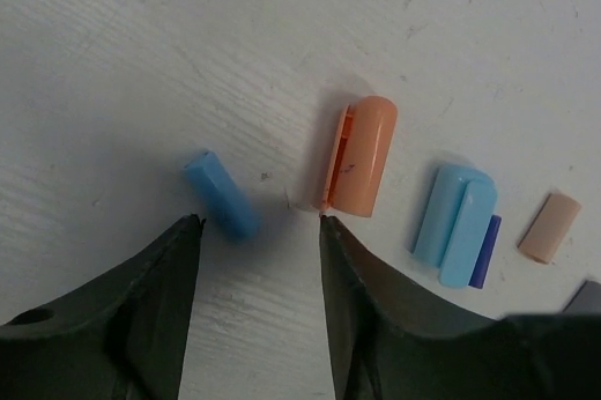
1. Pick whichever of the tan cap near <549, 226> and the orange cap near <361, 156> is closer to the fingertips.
The orange cap.
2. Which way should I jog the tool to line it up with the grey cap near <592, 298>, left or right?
Right.
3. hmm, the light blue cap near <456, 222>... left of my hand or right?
Right.
